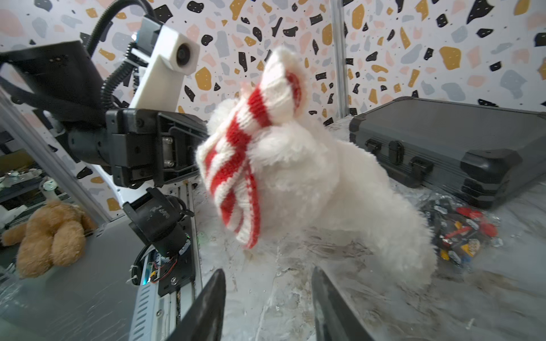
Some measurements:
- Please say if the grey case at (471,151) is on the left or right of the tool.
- right
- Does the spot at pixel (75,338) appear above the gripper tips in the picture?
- no
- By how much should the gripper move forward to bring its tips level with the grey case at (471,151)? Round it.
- roughly 0.23 m
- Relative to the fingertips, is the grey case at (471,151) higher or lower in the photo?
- higher
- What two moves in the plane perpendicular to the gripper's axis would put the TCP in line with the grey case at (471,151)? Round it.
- 0.34 m right / 0.03 m down
